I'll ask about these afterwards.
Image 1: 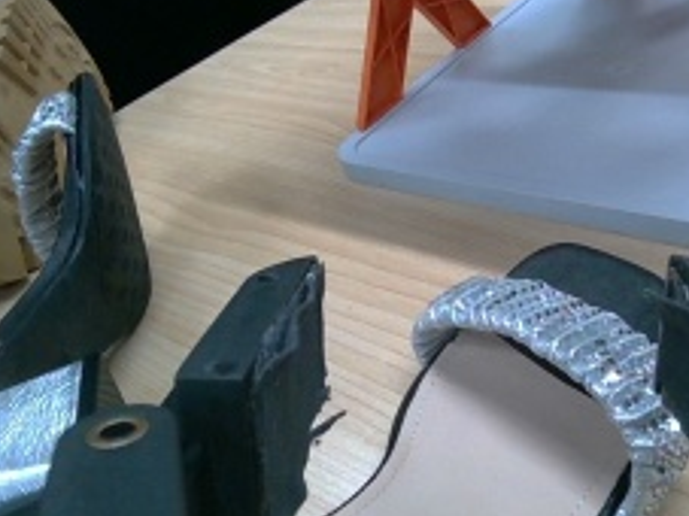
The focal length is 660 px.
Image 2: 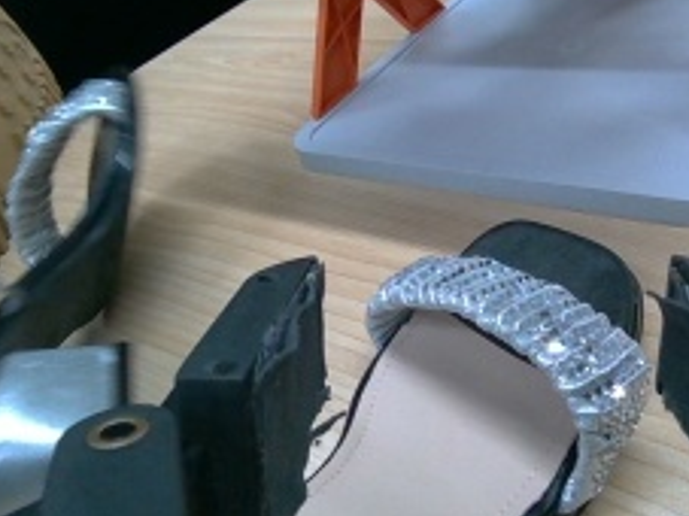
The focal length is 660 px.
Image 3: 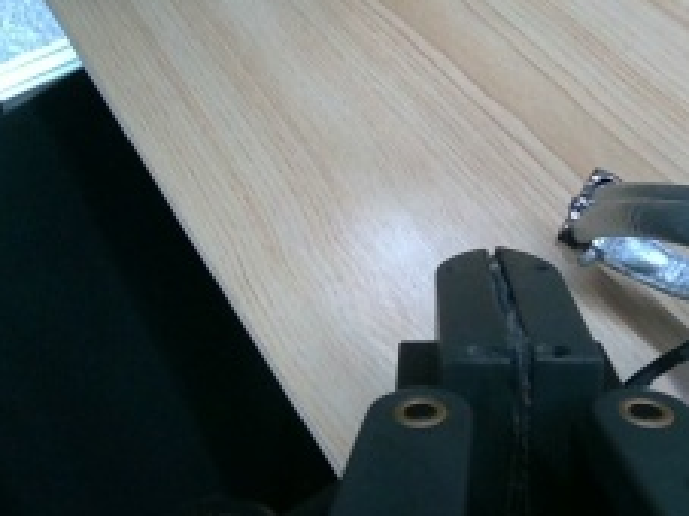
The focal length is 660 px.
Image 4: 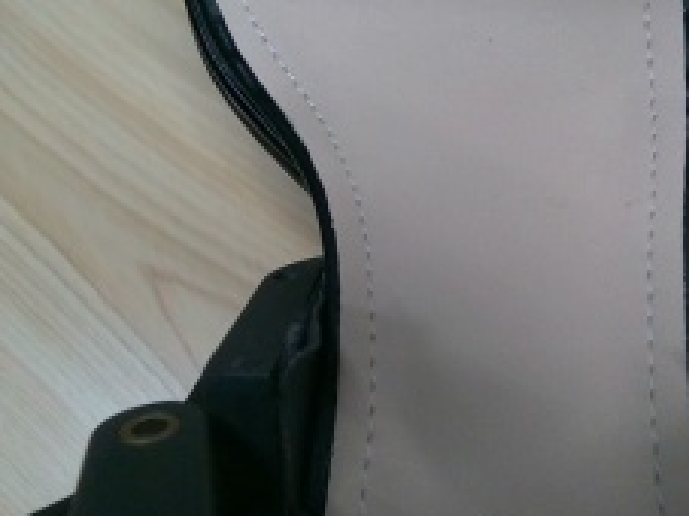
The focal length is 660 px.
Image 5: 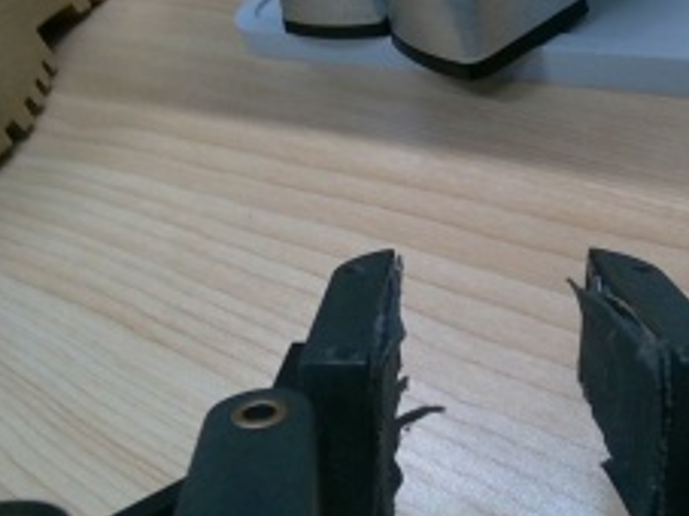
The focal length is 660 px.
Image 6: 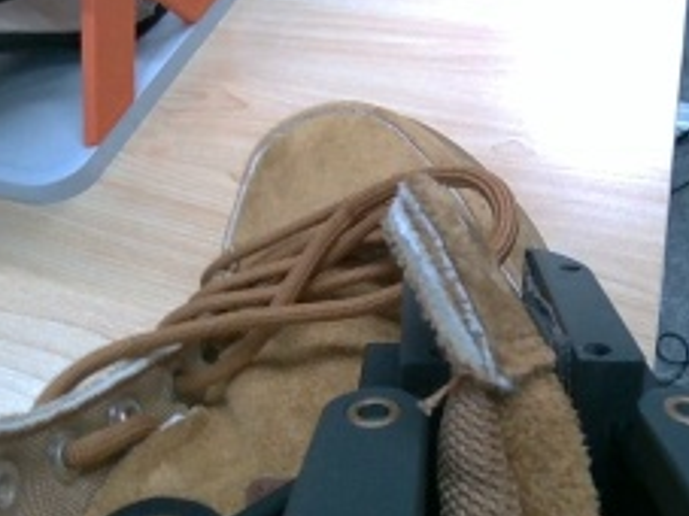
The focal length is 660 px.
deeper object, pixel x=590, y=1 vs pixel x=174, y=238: Pixel x=590, y=1
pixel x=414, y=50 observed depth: 386 millimetres
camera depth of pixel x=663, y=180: 303 millimetres
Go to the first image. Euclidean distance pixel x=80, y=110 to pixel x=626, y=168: 243 millimetres
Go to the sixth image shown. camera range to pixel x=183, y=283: 299 millimetres
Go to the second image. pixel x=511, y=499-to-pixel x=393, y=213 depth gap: 145 millimetres
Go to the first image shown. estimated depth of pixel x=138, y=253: 328 millimetres
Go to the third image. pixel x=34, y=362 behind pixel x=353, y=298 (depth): 75 millimetres
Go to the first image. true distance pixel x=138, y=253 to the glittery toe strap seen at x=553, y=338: 220 millimetres
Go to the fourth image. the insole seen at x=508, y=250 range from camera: 79 millimetres
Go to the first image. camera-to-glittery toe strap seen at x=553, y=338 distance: 171 millimetres
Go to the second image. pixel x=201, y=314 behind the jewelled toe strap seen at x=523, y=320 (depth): 138 millimetres
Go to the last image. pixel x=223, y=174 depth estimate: 339 millimetres
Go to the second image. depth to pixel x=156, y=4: 1252 millimetres
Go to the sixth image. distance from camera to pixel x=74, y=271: 311 millimetres
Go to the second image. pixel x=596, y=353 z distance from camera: 159 millimetres
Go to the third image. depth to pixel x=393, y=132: 179 millimetres
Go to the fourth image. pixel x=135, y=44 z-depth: 182 millimetres
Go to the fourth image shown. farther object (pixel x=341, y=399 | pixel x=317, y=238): Pixel x=317, y=238
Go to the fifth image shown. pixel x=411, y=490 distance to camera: 135 millimetres
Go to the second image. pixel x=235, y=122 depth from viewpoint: 455 millimetres
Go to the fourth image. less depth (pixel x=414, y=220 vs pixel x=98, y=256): Pixel x=414, y=220
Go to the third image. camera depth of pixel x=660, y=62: 183 millimetres
